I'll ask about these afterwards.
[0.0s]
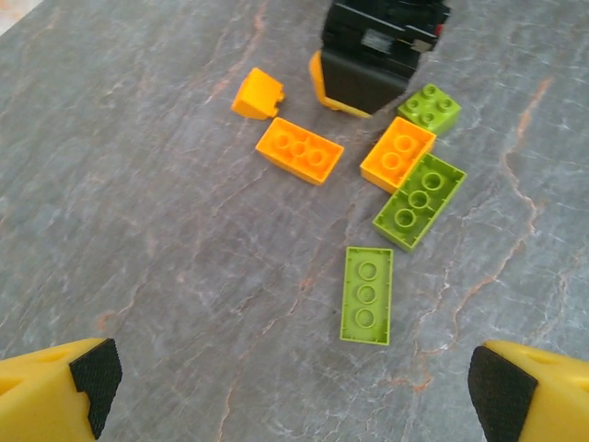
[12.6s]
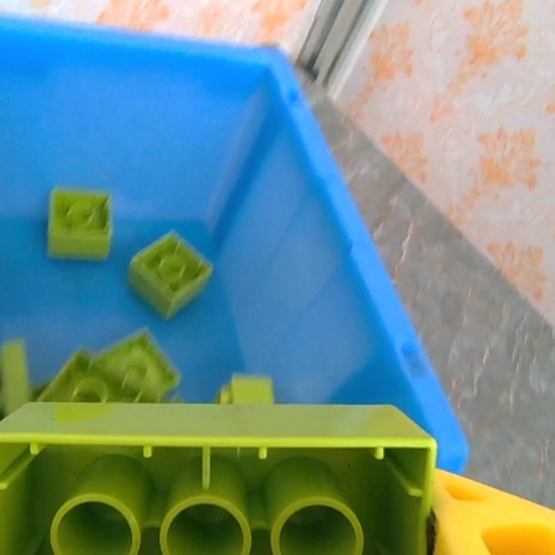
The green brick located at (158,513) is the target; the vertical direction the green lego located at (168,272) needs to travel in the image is down.
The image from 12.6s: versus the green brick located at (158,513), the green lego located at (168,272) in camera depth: farther
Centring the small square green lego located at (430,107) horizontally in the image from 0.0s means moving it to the left.
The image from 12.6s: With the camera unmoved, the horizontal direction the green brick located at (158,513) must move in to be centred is right.
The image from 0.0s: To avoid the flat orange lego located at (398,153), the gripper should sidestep left.
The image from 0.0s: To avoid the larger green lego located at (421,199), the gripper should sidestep left.
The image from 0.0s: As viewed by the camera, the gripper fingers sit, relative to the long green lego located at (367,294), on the left.
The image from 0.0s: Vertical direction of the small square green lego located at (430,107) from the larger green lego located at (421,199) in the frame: up
